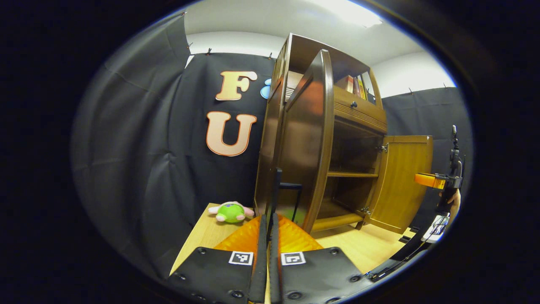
If I drew a straight line from the spot at pixel x=189, y=220 to the green plush toy @ x=231, y=212, how long would it be? 51.8 centimetres.
So how far away from us is the green plush toy @ x=231, y=212 in this picture? 56.5 centimetres.
What's the depth of the spot at pixel x=360, y=163 in this frame? 66.7 centimetres.
What's the straight distance from the spot at pixel x=154, y=135 over to the spot at pixel x=273, y=195? 78.9 centimetres.
Camera-to-spot at pixel x=282, y=79 range? 42.5 centimetres.
How far does the spot at pixel x=214, y=197 lie from the point of view of this shot? 84.1 centimetres.
Range to the spot at pixel x=273, y=195? 13.0 centimetres.
is the spot at pixel x=337, y=164 closer than 40 centimetres to the camera Nope.
